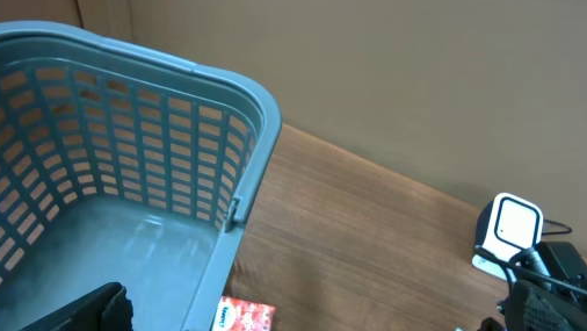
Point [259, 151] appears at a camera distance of 33 cm.
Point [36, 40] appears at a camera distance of 40 cm.
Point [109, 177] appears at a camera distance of 55 cm.
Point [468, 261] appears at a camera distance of 63 cm.
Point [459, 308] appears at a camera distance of 57 cm.
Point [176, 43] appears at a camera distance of 77 cm.
